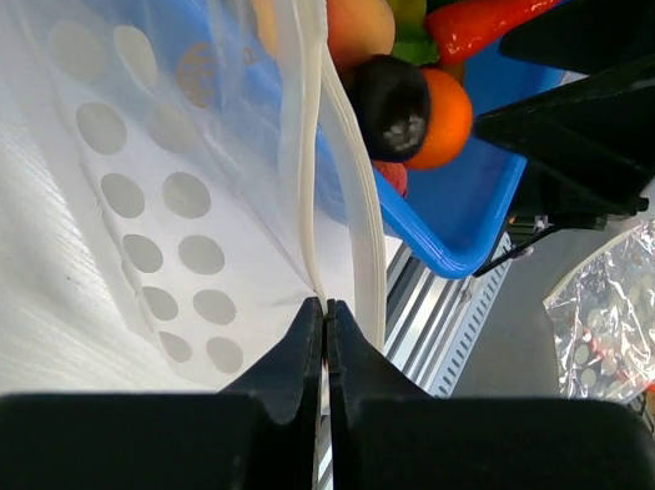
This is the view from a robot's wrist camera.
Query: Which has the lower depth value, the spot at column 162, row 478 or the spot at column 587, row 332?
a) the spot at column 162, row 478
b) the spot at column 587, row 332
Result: a)
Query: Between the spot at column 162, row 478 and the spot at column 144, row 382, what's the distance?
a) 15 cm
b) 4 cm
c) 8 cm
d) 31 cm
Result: d)
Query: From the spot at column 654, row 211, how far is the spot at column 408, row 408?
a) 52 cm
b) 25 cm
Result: a)
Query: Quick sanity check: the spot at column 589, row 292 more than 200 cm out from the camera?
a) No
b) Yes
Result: a)
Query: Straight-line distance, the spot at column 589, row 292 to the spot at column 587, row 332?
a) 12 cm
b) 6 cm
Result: b)
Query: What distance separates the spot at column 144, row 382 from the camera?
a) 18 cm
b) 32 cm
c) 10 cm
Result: b)
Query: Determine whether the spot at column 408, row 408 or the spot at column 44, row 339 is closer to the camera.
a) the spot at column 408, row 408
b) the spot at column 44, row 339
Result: a)
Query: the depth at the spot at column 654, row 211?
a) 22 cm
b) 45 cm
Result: b)
